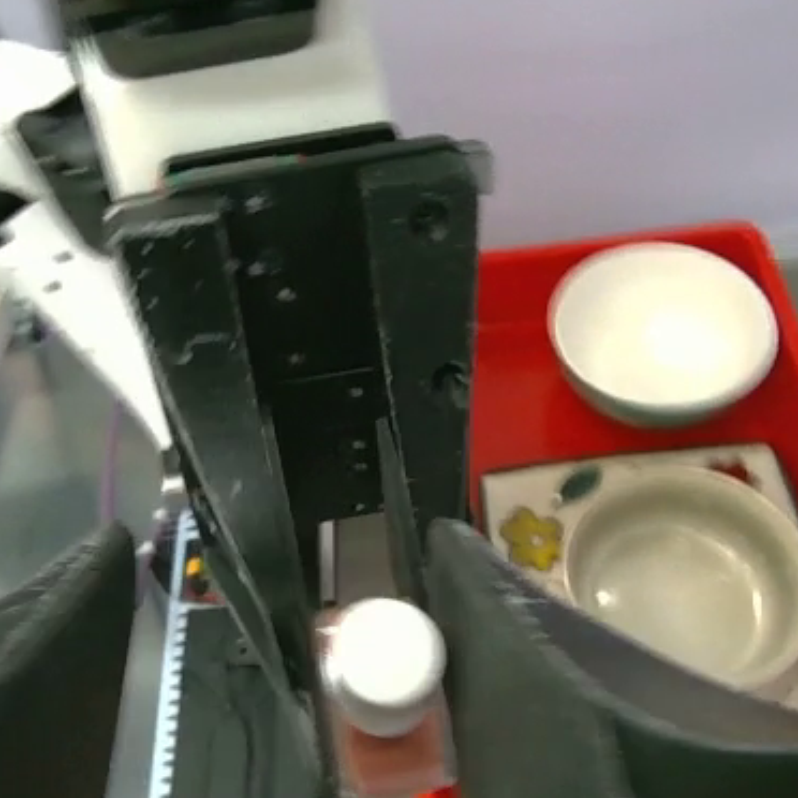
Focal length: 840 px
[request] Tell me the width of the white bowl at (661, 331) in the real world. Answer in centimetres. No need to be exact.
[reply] about 16 centimetres
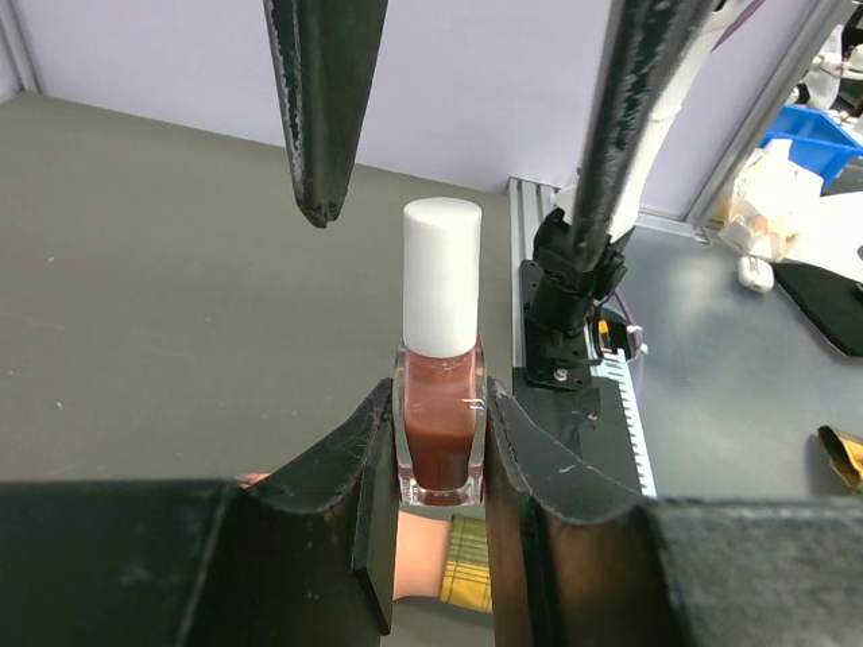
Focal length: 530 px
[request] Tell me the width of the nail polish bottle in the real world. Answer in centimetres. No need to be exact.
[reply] about 2 centimetres
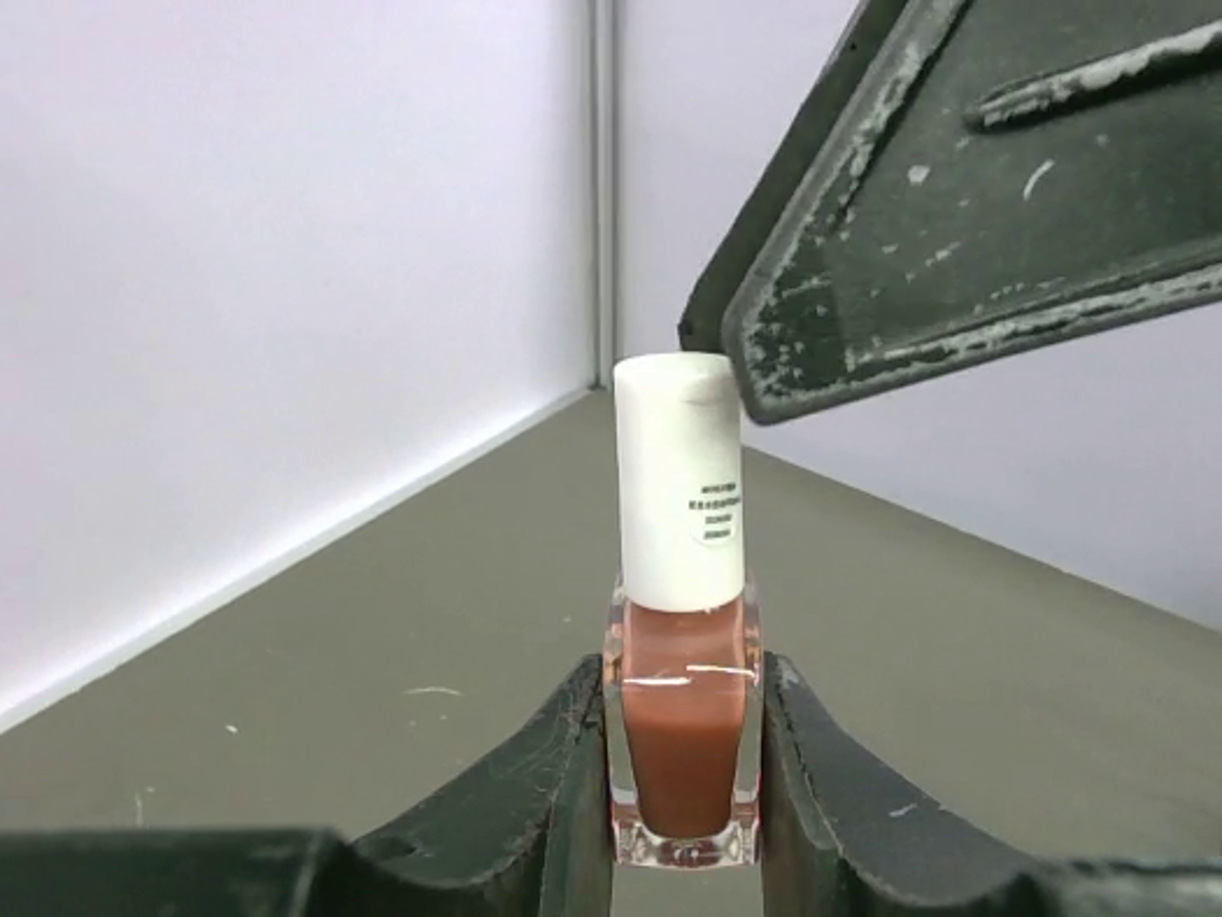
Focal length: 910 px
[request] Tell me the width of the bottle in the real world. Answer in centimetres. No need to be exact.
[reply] about 2 centimetres
